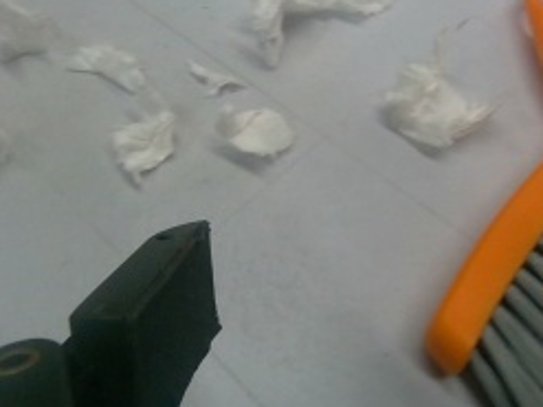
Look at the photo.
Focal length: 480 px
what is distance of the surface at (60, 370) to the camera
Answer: ~65 millimetres
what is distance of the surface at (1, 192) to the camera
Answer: ~208 millimetres
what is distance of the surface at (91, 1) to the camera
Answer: ~276 millimetres
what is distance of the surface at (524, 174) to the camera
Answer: ~179 millimetres
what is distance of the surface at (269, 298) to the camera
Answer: ~166 millimetres
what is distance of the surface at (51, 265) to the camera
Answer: ~186 millimetres
